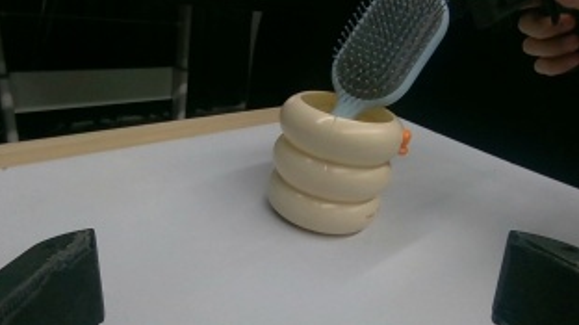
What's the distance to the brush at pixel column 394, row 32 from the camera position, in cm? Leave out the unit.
32.0
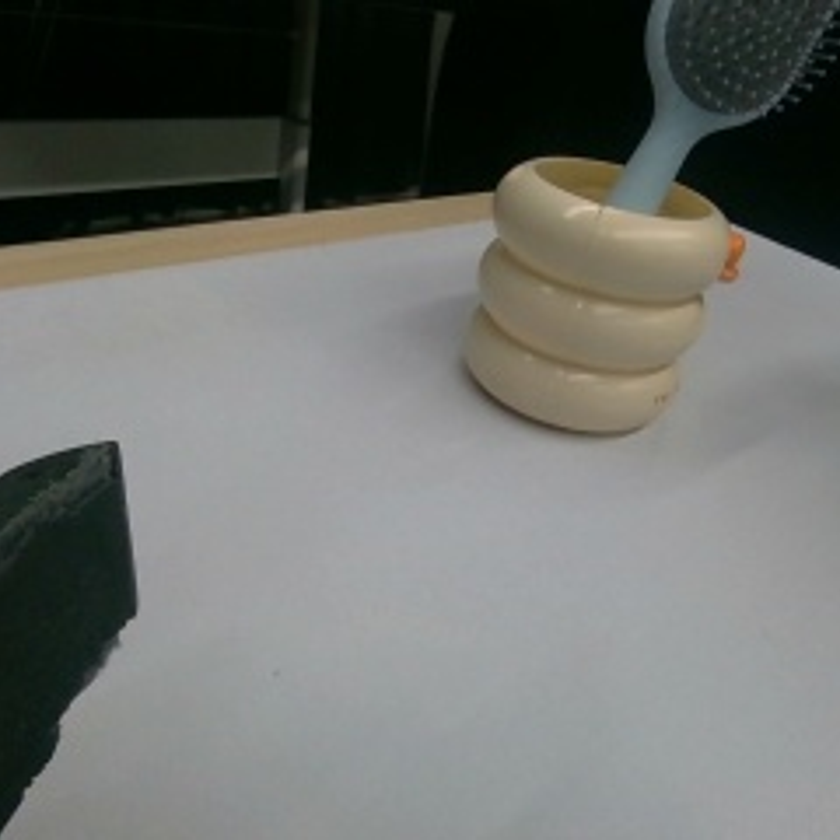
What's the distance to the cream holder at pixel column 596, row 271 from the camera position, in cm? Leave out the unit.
29.6
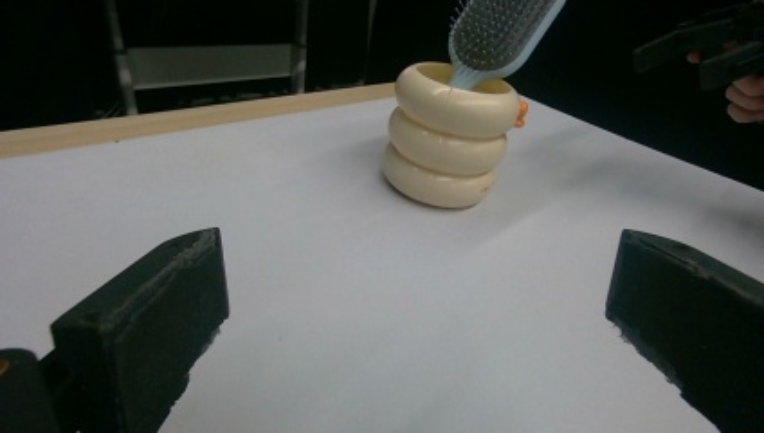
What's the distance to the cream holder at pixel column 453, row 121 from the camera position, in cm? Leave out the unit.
28.7
